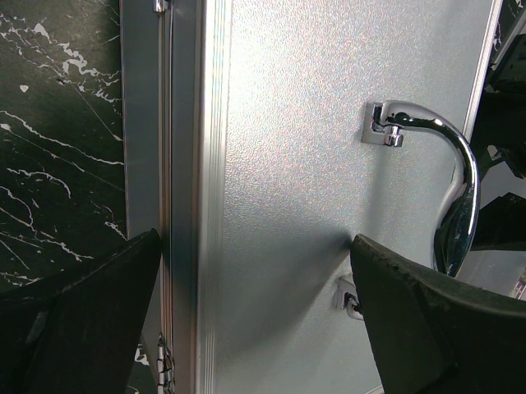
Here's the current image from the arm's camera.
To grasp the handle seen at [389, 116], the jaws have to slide right.
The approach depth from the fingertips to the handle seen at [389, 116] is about 30 mm.
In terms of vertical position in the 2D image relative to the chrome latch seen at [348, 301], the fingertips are further up.
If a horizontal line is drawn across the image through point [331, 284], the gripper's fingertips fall above it.
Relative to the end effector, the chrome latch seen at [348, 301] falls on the right.
